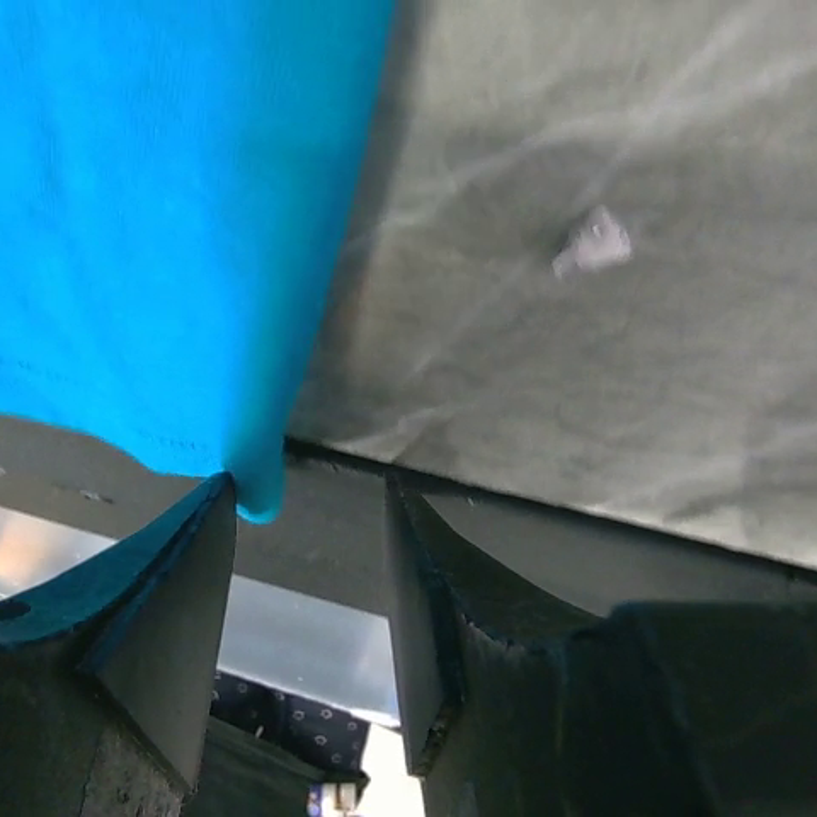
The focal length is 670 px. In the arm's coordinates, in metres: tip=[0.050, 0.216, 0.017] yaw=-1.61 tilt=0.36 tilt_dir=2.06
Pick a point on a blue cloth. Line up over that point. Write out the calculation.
Blue cloth: at (68, 208)
Where the gripper would land: (317, 459)
Offset right in the picture ≈ -0.035 m
Offset up in the picture ≈ 0.069 m
Picture right, in the arm's axes = (cos(yaw), sin(yaw)) = (cos(-1.61), sin(-1.61)) = (-0.039, -0.999)
Picture up, in the arm's axes = (-sin(yaw), cos(yaw)) = (0.999, -0.039)
Move = offset right × picture right + offset up × picture up = -0.035 × (-0.039, -0.999) + 0.069 × (0.999, -0.039) = (0.070, 0.032) m
Goal = tip + move = (0.050, 0.216) + (0.070, 0.032) = (0.120, 0.248) m
Length of the move = √(0.070² + 0.032²) = 0.077 m
Lined up before the move (within 0.02 m)? 0.077 ≥ 0.02, so no
